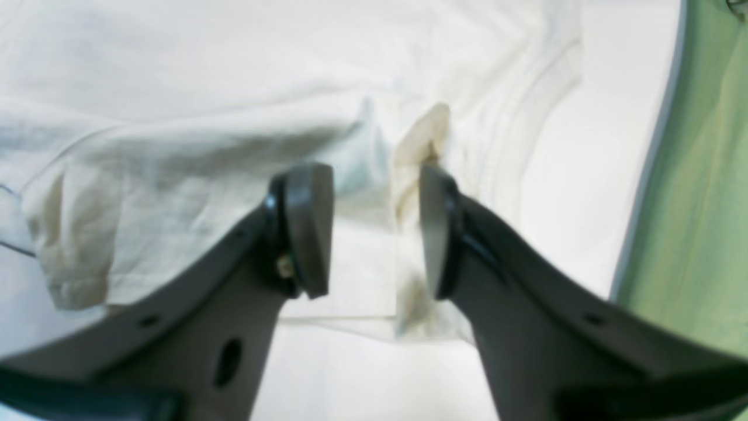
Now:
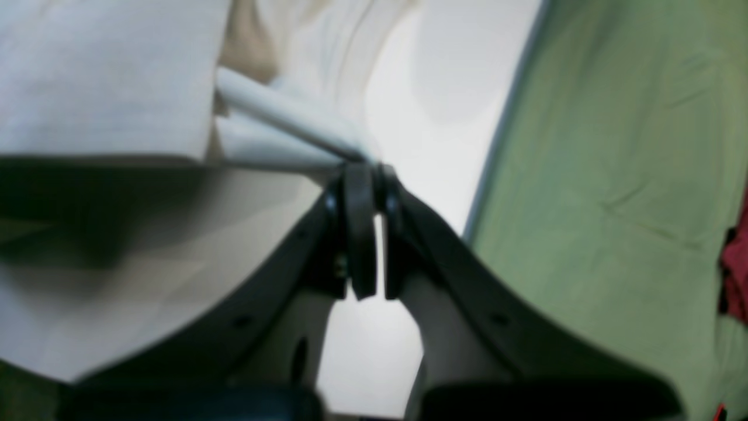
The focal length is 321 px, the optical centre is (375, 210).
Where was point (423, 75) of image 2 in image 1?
[523, 214]
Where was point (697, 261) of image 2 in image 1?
out of view
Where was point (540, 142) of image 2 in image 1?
[677, 266]
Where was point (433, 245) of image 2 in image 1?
on the gripper
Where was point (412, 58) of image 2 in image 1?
[510, 198]
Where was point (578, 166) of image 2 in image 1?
[730, 286]
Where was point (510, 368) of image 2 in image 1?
on the gripper
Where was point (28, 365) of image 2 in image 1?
out of view
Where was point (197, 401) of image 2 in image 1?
on the gripper
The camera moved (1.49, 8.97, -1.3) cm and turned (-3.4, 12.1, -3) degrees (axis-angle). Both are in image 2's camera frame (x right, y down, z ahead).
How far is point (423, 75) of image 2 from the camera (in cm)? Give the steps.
Same point in image 1: (523, 214)
Lens distortion: small
Without the rotation = (523, 214) rotated by (3.4, -12.1, 3) degrees = (447, 201)
Disparity in y = 201 − 75 = 126 px
Pixels from centre = 201 − 210 = -9 px
Depth = (focal length × move down − pixels from centre × move ahead) ÷ disparity = (321 × 8.97 − (-9) × (-1.3)) ÷ 126 = (2879.37 − 11.7) ÷ 126 = 2867.67 ÷ 126 = 22.8 cm
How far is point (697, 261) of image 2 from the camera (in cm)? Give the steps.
Same point in image 1: out of view, so can't triangulate
Depth by eye ≈ 35.5 cm
